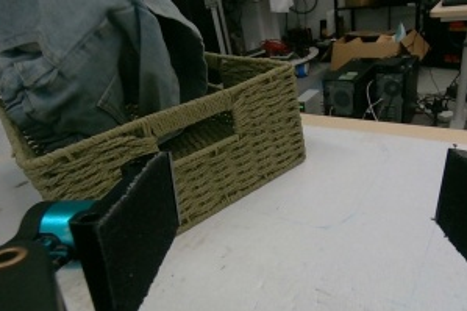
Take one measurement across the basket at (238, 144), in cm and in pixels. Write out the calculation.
Actual size: about 26.5 cm
Edge pixels: (24, 170), (300, 124)
Apparent size = sqrt((300 - 24)^2 + (170 - 124)^2) = 280 px
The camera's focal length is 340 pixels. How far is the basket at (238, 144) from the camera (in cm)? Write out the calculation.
Depth = focal length * actual size / apparent size = 340 * 26.5 / 280 = 32.2 cm
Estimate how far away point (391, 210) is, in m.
0.324
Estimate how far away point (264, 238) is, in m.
0.316
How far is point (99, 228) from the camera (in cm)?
6.7
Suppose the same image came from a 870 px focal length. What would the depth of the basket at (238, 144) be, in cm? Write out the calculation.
Depth = focal length * actual size / apparent size = 870 * 26.5 / 280 = 82.3 cm
